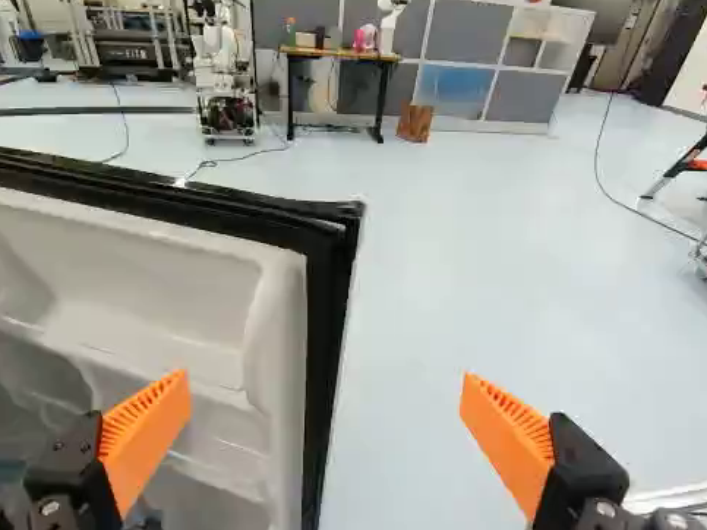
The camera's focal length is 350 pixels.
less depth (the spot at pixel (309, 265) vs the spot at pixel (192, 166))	the spot at pixel (309, 265)
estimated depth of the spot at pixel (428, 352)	1.28 m
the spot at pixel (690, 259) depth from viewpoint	2.15 m
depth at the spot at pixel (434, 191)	2.64 m
